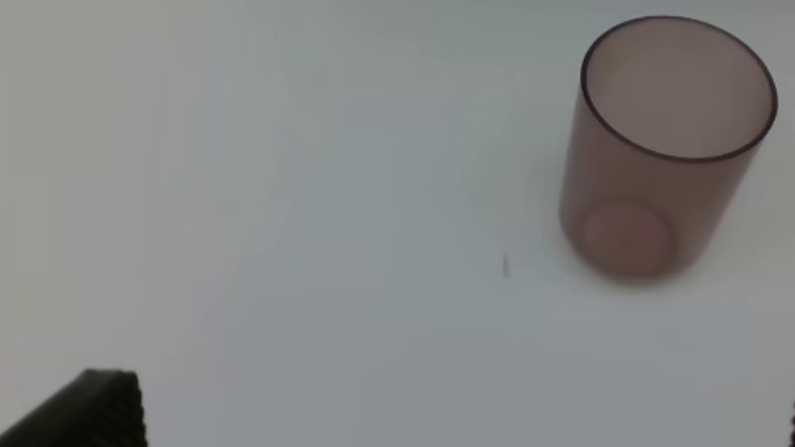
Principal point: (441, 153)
[request] How would the fingertips need to move, in cm along the camera axes x forward, y left, z up, to reach the mauve cup? Give x, y, z.
[reply] (26.4, -9.0, 5.2)
